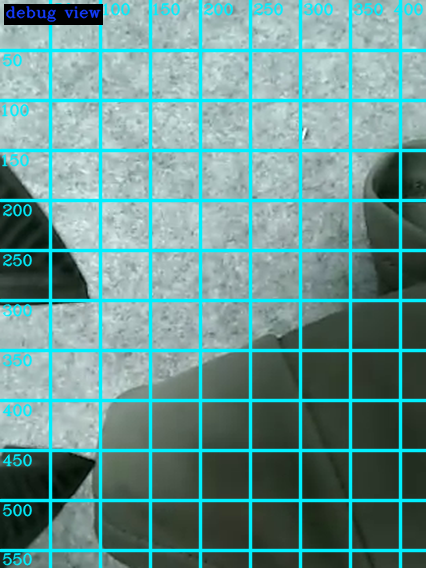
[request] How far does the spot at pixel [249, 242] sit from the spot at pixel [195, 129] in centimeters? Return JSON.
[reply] {"answer_cm": 4.3}
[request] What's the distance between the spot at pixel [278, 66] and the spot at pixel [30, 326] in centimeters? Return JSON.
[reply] {"answer_cm": 11.7}
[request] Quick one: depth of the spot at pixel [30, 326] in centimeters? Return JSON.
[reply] {"answer_cm": 20.8}
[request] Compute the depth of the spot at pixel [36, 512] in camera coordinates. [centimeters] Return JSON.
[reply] {"answer_cm": 10.8}
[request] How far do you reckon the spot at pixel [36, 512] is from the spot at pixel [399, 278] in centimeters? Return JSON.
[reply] {"answer_cm": 12.1}
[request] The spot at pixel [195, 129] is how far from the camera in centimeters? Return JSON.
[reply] {"answer_cm": 20.9}
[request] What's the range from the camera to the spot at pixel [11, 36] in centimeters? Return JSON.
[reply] {"answer_cm": 23.0}
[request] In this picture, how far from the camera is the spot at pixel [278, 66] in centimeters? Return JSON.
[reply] {"answer_cm": 20.6}
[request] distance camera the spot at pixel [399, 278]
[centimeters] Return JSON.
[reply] {"answer_cm": 18.2}
